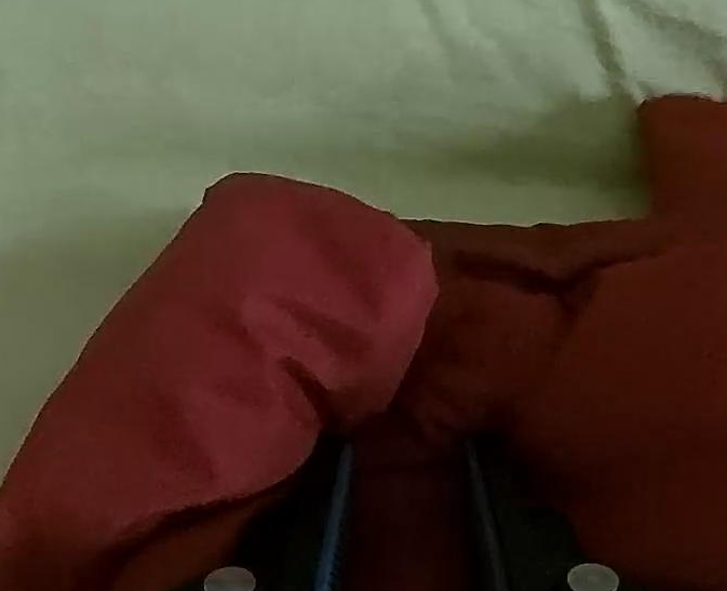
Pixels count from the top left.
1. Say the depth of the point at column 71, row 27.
18.3 cm.
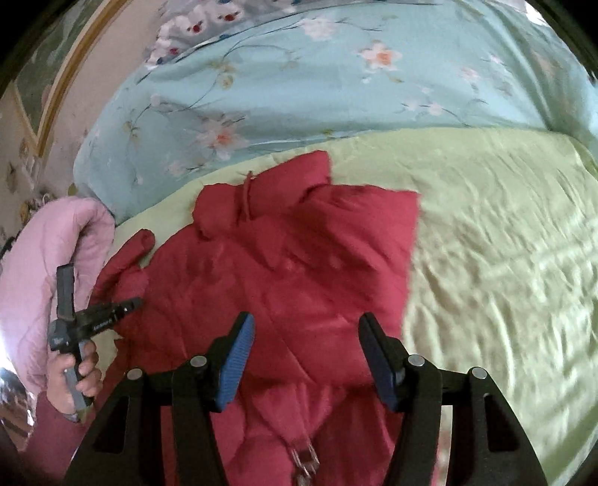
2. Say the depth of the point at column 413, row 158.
28.6 cm.
